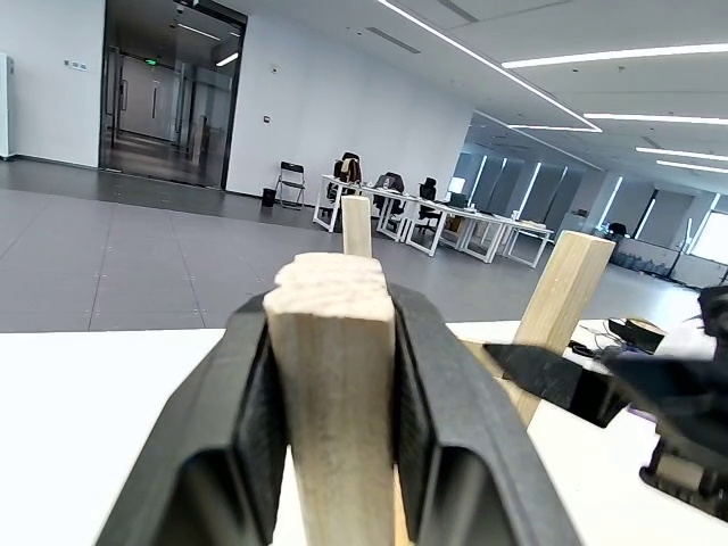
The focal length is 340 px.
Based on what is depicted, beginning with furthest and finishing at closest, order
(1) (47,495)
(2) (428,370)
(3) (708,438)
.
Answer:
(1) (47,495) → (3) (708,438) → (2) (428,370)

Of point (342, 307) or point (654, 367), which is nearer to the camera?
point (342, 307)

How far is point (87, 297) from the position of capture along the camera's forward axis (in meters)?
1.668

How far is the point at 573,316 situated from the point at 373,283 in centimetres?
18.0

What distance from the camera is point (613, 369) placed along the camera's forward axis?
0.167 meters

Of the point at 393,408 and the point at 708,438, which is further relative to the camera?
the point at 708,438

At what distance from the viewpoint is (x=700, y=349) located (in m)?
0.175

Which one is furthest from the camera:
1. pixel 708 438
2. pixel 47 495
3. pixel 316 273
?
pixel 47 495

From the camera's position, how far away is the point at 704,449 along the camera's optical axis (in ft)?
0.504

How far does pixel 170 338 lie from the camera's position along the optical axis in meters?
0.431

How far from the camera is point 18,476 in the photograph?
0.229 meters

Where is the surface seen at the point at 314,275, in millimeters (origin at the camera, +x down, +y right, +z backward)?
(-2, -11, -80)

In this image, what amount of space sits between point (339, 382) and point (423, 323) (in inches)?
0.83

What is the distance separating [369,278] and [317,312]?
0.020m

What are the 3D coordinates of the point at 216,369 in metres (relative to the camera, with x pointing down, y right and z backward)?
(0.015, -0.025, -0.061)

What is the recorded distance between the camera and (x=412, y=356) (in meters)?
0.062

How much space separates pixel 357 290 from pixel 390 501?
51 millimetres

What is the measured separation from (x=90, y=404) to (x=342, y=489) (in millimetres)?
332

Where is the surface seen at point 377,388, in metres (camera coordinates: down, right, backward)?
(0.021, 0.004, -0.070)

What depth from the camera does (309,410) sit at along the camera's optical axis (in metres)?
0.073

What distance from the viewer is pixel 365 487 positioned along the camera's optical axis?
3.03 inches

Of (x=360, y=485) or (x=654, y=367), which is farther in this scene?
(x=654, y=367)

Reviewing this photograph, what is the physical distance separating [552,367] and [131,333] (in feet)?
1.463
